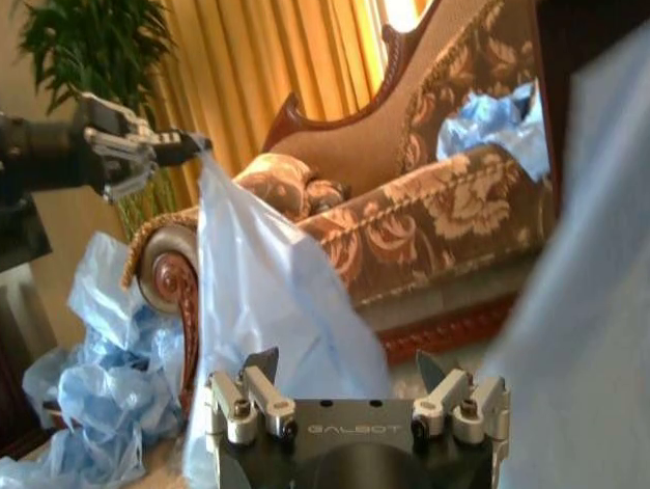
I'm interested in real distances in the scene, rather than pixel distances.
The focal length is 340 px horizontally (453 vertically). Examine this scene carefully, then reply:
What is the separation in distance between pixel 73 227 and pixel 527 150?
2483 millimetres

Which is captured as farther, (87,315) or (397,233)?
(87,315)

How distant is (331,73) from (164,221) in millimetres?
1699

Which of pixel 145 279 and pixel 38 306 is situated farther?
pixel 38 306

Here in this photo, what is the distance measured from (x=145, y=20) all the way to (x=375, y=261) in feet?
6.30

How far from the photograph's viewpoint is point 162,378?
1332 millimetres

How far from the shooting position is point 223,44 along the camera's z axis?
8.299 feet

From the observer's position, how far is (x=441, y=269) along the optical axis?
886 mm

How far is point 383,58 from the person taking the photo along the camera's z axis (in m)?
2.31

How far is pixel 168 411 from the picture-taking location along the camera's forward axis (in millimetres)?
1292

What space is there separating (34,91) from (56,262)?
75.1 cm

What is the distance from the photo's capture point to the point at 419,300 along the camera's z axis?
1.00 metres

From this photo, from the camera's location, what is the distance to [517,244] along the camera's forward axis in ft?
2.77

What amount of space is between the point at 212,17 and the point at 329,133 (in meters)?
1.34

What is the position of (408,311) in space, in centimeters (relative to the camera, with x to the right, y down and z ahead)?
(25.3, 15.2, 101.1)

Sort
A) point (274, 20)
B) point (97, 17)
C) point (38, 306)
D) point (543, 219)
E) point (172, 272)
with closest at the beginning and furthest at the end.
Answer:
point (543, 219) < point (172, 272) < point (97, 17) < point (38, 306) < point (274, 20)

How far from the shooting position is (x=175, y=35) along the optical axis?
2541 mm

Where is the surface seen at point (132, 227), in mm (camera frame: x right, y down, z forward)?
(-1422, -91, 2475)

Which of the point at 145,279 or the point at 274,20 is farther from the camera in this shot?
the point at 274,20

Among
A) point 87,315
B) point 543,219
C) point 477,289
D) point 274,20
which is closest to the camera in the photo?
point 543,219

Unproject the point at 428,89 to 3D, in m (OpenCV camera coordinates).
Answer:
(0.450, -0.503, 1.463)

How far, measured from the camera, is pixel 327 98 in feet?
8.10

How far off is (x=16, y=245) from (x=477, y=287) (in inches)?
98.31
